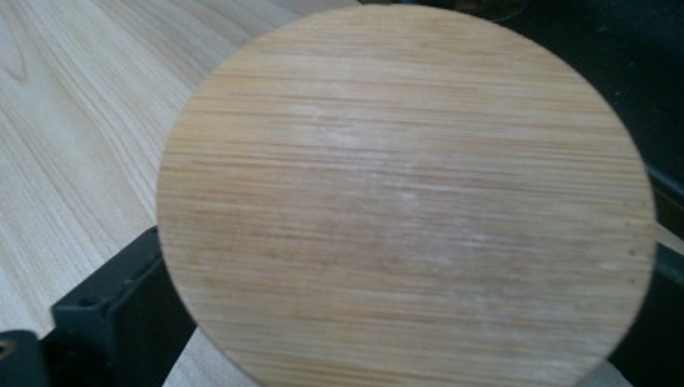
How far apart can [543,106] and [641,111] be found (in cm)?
12.5

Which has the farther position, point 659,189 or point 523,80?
point 659,189

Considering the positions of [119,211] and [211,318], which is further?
[119,211]

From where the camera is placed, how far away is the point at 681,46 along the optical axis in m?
0.167

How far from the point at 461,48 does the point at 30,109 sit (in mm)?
187

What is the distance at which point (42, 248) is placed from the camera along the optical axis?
0.140m

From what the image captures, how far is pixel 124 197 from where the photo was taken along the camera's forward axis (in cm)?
15.0

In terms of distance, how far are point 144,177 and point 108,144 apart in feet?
0.081

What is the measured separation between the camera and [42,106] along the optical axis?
0.172 meters

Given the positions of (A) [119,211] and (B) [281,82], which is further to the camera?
(A) [119,211]

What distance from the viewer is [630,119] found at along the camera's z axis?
0.486 ft

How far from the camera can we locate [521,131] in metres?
0.057

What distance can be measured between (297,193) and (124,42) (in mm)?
185

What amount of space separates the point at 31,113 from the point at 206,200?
169 mm

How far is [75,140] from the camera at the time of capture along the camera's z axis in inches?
6.41

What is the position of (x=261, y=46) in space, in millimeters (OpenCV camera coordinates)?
(-13, -24, 65)

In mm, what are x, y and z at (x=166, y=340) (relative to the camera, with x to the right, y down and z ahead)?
(-34, 28, 75)

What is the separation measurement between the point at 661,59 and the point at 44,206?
252 millimetres

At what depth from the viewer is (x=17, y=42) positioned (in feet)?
0.628

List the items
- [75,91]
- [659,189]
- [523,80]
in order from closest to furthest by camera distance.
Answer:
[523,80], [659,189], [75,91]

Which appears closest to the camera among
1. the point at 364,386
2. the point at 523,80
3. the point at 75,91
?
the point at 364,386

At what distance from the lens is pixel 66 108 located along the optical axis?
17.1cm

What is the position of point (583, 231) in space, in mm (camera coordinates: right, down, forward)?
(30, 5, 49)
